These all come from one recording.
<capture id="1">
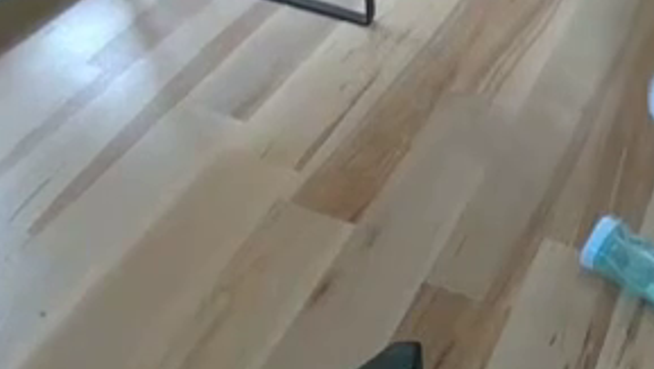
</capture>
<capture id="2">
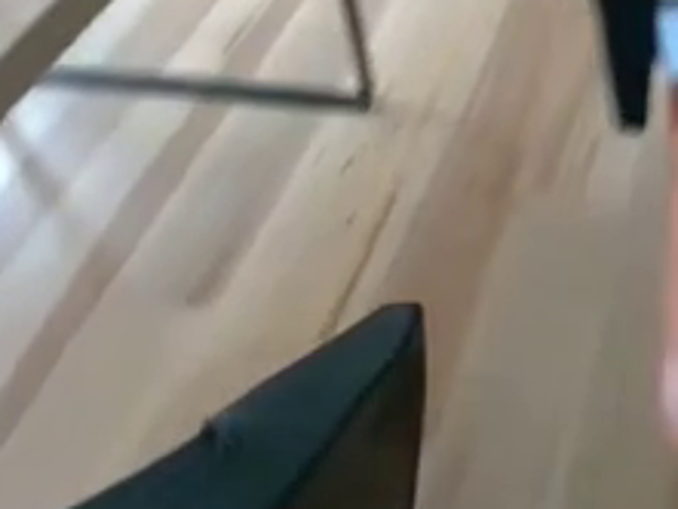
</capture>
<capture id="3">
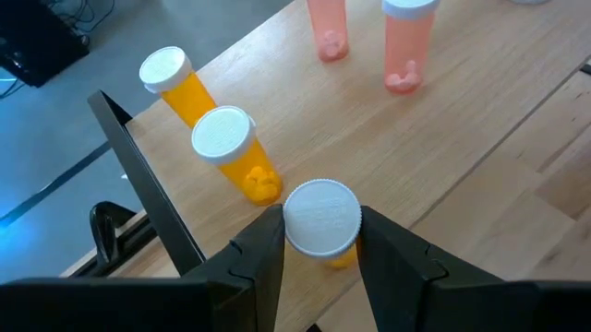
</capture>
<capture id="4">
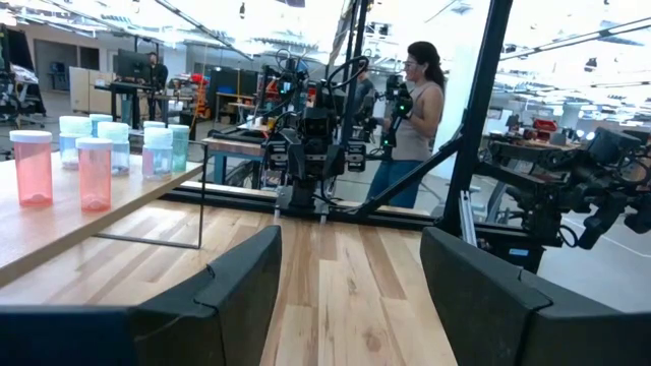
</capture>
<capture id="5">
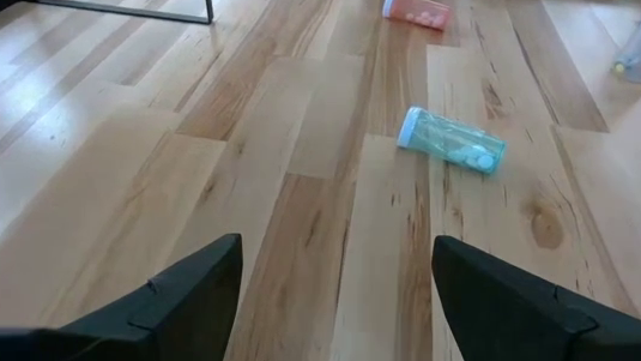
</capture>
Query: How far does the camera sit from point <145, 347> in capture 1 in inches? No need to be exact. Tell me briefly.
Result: Somewhere near 13 in.
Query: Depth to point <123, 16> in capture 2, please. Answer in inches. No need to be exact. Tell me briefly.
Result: Approximately 20 in.
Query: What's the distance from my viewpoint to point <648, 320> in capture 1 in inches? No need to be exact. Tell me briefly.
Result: Looks like 12 in.
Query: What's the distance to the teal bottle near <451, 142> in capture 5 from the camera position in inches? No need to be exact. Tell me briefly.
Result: It's about 10 in away.
